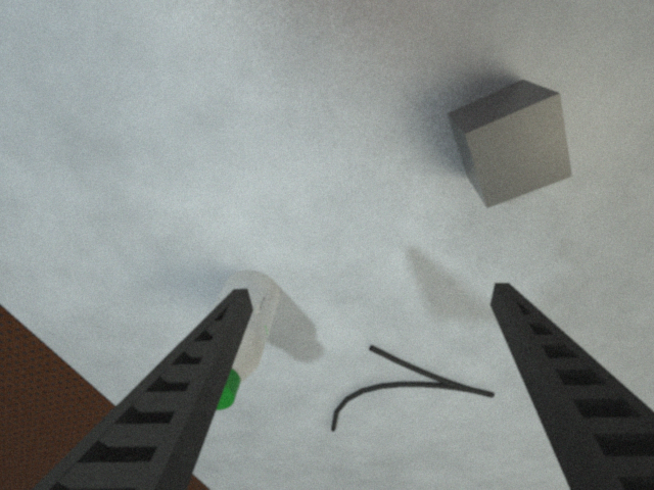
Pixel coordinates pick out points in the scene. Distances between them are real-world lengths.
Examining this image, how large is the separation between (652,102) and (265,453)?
51.2cm

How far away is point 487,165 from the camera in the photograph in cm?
17.8

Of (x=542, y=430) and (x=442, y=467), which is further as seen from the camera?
(x=442, y=467)

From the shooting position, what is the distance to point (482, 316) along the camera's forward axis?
29.6cm

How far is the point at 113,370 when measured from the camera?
376 mm

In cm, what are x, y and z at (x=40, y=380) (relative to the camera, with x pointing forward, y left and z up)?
(144.6, 107.9, -51.4)

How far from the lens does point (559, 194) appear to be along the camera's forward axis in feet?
0.750

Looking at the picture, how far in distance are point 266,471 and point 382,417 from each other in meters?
0.197

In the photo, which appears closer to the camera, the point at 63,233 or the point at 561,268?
the point at 561,268

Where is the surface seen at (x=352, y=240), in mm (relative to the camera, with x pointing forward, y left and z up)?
(265, -20, 4)

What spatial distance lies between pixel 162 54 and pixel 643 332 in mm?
431

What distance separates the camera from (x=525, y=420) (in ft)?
1.224

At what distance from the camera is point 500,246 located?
25.6 centimetres

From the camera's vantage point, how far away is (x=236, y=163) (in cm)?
24.1

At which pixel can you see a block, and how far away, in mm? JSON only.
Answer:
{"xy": [512, 141], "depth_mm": 169}

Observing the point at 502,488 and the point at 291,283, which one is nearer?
the point at 291,283

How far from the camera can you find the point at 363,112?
0.214m

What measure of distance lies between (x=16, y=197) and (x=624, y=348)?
0.517 metres
